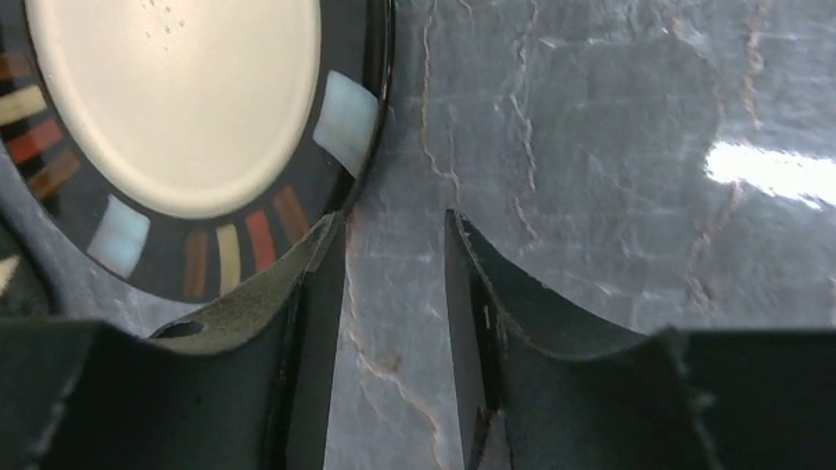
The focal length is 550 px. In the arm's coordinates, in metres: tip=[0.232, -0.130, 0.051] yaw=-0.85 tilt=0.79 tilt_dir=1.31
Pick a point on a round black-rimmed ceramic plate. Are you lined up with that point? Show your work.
Round black-rimmed ceramic plate: at (119, 173)
Where the gripper would land if it went straight down: (453, 185)
Error right in the image ≈ -0.154 m
Error up in the image ≈ -0.011 m (measured parallel to the ground, though from here the point appears above the landing spot)
Image right, in the arm's axes = (cos(yaw), sin(yaw)) = (cos(-0.85), sin(-0.85)) = (0.660, -0.751)
Image up, in the arm's axes = (-sin(yaw), cos(yaw)) = (0.751, 0.660)
Move = error right × image right + error up × image up = -0.154 × (0.660, -0.751) + (-0.011) × (0.751, 0.660) = (-0.110, 0.108) m
New position = tip + move = (0.232, -0.130) + (-0.110, 0.108) = (0.122, -0.022) m
Distance to move = √((-0.110)² + 0.108²) = 0.154 m
Lined up (within 0.02 m)? 0.154 ≥ 0.02, so no
